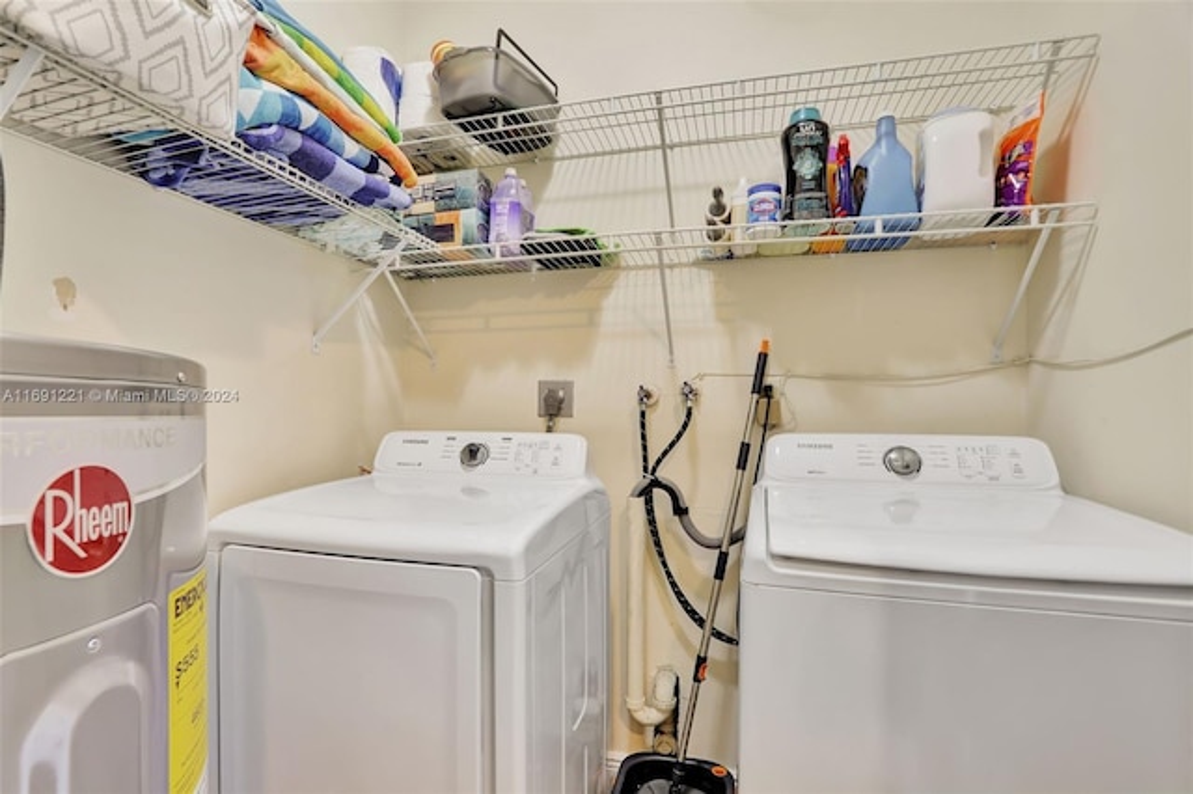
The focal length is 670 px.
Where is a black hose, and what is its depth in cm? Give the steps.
Location: (655, 520)
Edge pixels: (644, 401), (698, 627)
Apparent size = sqrt((698 - 644)^2 + (627 - 401)^2) = 232 px
Real size: about 59.3 cm
Distance from the camera = focal length * real size / apparent size = 670 * 59.3 / 232 = 171.3 cm
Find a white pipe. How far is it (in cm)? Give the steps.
Location: (640, 634)
Edge pixels: (630, 500), (651, 725)
Apparent size = sqrt((651 - 630)^2 + (725 - 500)^2) = 226 px
Real size: about 59.3 cm
Distance from the camera = focal length * real size / apparent size = 670 * 59.3 / 226 = 175.8 cm
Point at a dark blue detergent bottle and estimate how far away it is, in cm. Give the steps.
Location: (884, 191)
Edge pixels: (878, 250), (890, 116)
Apparent size = sqrt((890 - 878)^2 + (250 - 116)^2) = 135 px
Real size: about 28.5 cm
Distance from the camera = focal length * real size / apparent size = 670 * 28.5 / 135 = 141.4 cm
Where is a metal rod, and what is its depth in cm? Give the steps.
Location: (720, 560)
Edge pixels: (675, 787), (765, 340)
Apparent size = sqrt((765 - 675)^2 + (787 - 340)^2) = 456 px
Real size: about 105.6 cm
Distance from the camera = focal length * real size / apparent size = 670 * 105.6 / 456 = 155.2 cm
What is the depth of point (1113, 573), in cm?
91.1
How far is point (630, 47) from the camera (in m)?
1.814
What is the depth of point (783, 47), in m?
1.721
